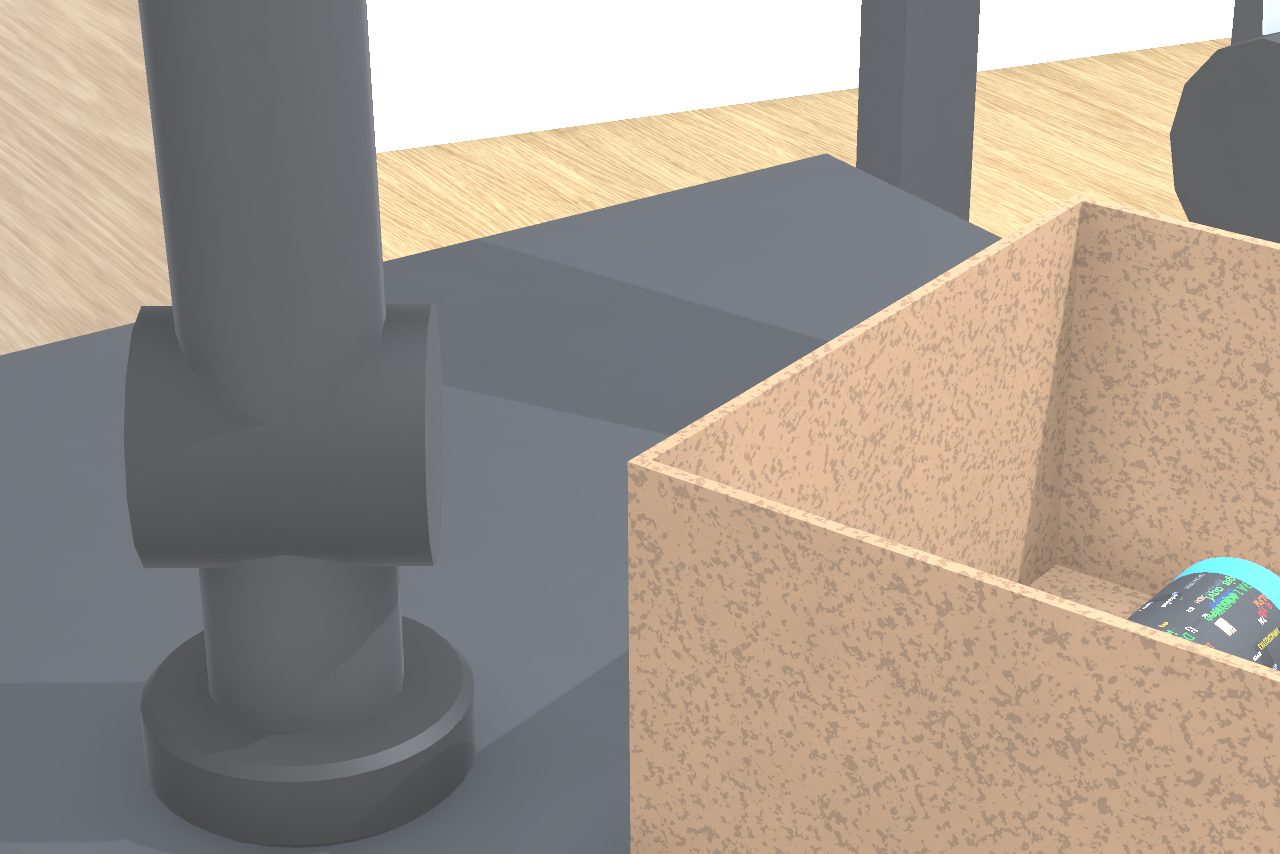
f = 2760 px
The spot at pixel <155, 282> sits 253 centimetres from the camera.
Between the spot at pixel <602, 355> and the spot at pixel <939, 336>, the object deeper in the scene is the spot at pixel <602, 355>.
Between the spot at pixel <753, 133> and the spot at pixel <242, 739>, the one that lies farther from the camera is the spot at pixel <753, 133>.
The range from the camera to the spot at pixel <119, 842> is 100 centimetres.
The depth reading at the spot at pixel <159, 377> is 95 centimetres.
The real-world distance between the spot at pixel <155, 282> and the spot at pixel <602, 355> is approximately 123 centimetres.
